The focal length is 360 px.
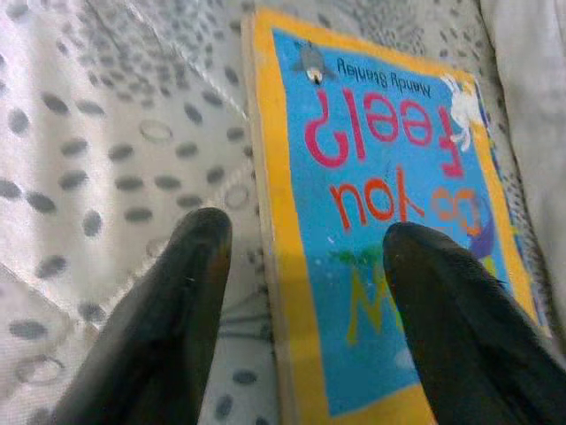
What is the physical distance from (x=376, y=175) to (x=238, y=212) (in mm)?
65

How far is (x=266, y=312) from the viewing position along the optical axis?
12.2cm

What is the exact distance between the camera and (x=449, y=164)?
0.185 meters

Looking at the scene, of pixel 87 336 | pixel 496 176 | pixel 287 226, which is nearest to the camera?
pixel 87 336

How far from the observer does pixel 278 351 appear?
0.120 meters

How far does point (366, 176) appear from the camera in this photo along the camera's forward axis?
0.505 ft

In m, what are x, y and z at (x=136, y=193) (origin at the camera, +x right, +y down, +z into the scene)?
(-0.049, -0.006, 0.119)

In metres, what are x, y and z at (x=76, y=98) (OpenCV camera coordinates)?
(-0.069, -0.038, 0.119)

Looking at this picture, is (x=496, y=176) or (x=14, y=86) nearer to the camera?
(x=14, y=86)

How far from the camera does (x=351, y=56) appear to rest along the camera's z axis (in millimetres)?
173

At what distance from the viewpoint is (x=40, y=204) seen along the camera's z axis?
0.351 feet

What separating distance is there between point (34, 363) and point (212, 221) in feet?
0.200

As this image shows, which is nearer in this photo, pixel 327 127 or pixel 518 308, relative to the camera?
pixel 518 308

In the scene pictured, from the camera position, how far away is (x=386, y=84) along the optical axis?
17.8 centimetres

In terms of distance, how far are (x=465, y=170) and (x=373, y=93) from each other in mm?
67

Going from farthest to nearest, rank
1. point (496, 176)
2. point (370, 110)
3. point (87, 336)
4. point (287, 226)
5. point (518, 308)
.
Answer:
1. point (496, 176)
2. point (370, 110)
3. point (287, 226)
4. point (87, 336)
5. point (518, 308)

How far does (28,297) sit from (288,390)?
83 millimetres

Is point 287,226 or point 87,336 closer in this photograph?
point 87,336

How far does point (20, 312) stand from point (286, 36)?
0.141m

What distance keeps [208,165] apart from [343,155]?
57 millimetres

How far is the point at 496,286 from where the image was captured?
67mm

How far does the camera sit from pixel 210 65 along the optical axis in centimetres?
14.2

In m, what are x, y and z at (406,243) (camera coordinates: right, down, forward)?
(0.030, 0.008, 0.090)
